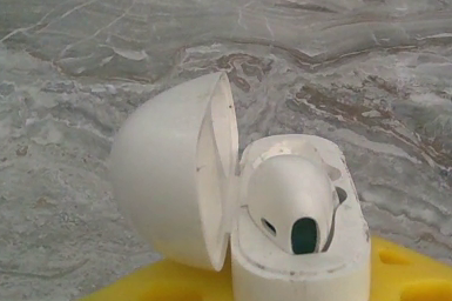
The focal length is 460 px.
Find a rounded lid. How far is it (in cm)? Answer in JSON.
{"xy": [171, 165], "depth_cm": 6.1}
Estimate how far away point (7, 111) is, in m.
0.329
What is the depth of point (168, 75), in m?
0.382
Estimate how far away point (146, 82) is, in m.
0.372
